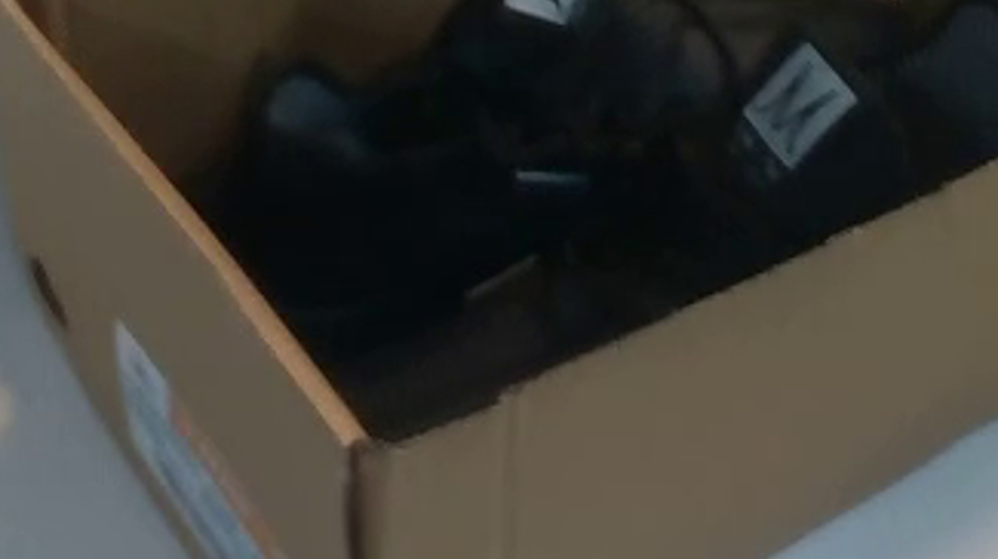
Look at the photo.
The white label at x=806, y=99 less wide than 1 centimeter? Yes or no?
No

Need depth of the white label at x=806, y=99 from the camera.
51 centimeters

